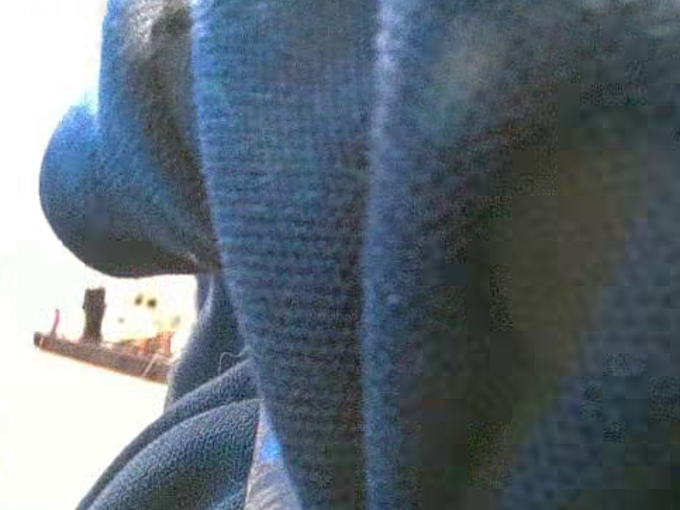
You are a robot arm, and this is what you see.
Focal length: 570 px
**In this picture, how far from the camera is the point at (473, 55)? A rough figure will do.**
The point at (473, 55) sits about 2 in away.

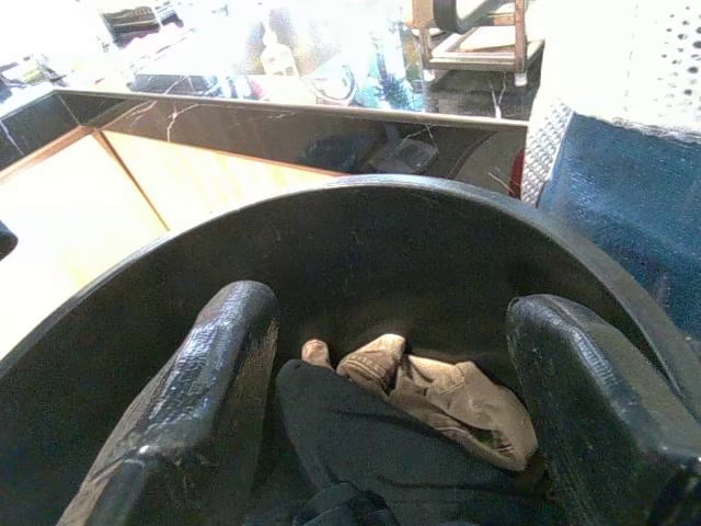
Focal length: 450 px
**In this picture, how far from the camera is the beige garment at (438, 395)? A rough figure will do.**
The beige garment at (438, 395) sits about 11 in away.

